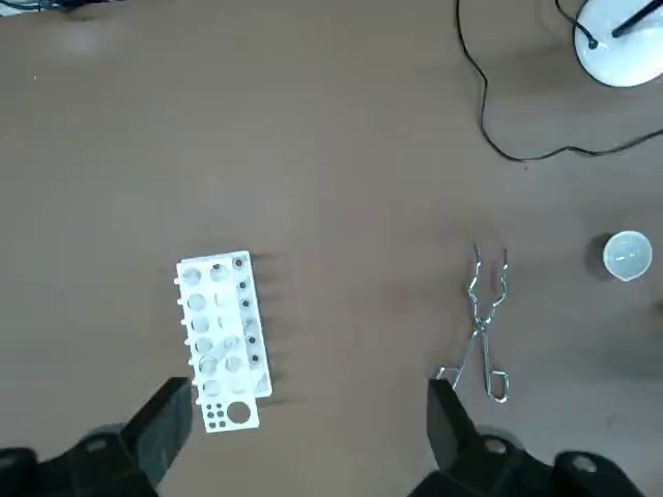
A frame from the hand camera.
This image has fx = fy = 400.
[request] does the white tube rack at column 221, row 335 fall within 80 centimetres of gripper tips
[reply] Yes.
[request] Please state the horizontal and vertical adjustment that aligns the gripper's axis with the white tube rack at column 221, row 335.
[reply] 13.8 centimetres to the left, 9.6 centimetres down.
